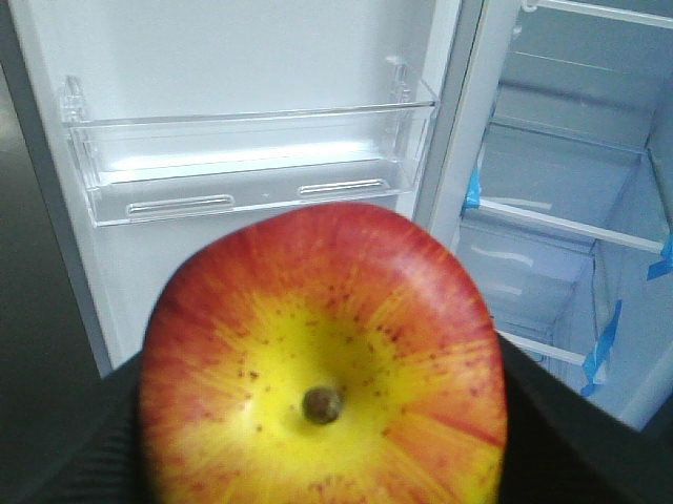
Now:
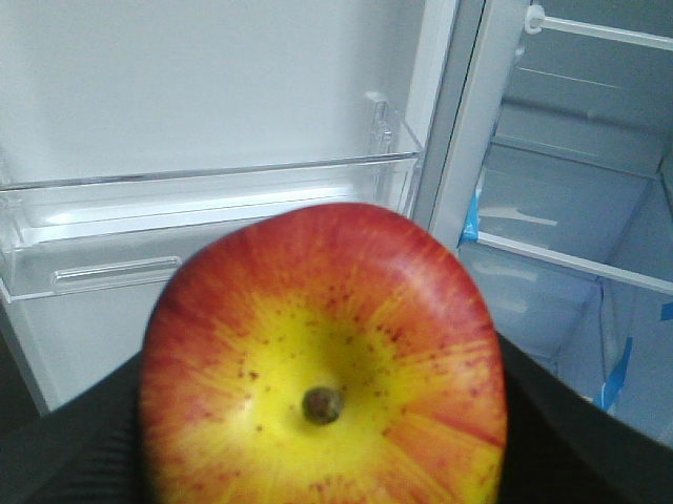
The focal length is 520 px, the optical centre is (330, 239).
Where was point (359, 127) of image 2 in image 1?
[379, 87]
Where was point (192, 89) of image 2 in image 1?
[245, 50]
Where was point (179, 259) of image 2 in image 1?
[230, 196]
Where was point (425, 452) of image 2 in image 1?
on the gripper
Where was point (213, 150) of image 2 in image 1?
[259, 104]
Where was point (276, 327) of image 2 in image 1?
moved
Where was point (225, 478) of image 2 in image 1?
on the gripper
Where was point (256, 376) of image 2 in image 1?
moved
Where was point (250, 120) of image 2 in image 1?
[290, 78]
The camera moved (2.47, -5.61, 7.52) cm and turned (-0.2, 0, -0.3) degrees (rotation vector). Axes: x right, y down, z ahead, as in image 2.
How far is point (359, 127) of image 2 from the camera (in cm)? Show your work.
Match in image 1: (379, 87)
Lens distortion: small
With the camera's turn undone = (379, 87) rotated by (0.2, 0, 0.3) degrees = (380, 85)
Shift in y = 85 - 127 = -42 px
Pixels from centre = 85 - 239 = -154 px
Depth = (focal length * move down - pixels from centre * move ahead) / shift = (520 * (-5.61) - (-154) * 7.52) / (-42) = (-2917.2 - (-1158.08)) / (-42) = -1759.12 / (-42) = 41.9 cm
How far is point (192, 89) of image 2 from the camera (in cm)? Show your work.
Match in image 1: (245, 50)
Lens distortion: small
With the camera's turn undone = (245, 50) rotated by (0.2, 0, 0.3) degrees = (246, 47)
Shift in x = 246 - 192 = 54 px
Pixels from centre = 246 - 330 = -84 px
Depth = (focal length * move right - pixels from centre * move ahead) / shift = (520 * 2.47 - (-84) * 7.52) / 54 = (1284.4 - (-631.68)) / 54 = 1916.08 / 54 = 35.5 cm
